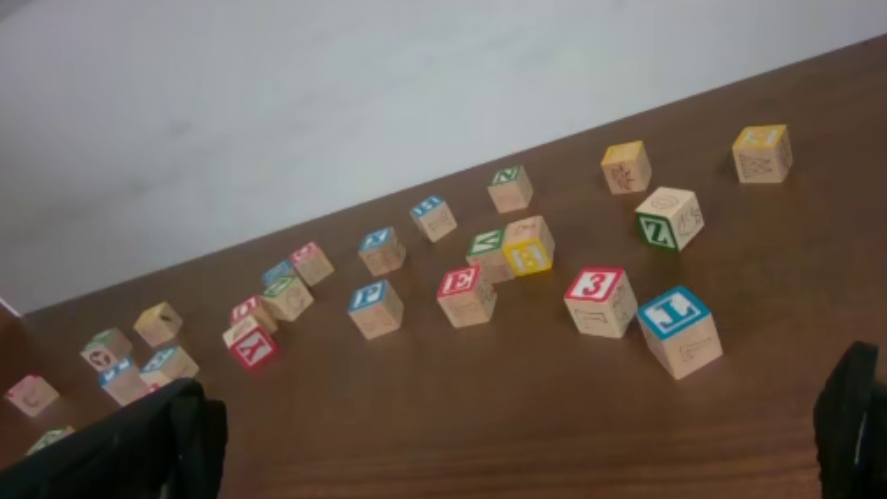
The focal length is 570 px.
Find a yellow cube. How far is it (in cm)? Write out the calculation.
Pixel: (529, 245)
Edge pixels: (520, 222), (536, 270)
Span in pixels = √((536 - 520)² + (270 - 222)²) = 51 px
Actual span ≈ 3.9 cm
Distance = focal length × actual span / span in pixels = 570 × 3.9 / 51 = 43.6 cm
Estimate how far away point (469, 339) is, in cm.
40.5
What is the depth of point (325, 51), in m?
0.623
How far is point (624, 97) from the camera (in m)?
0.601
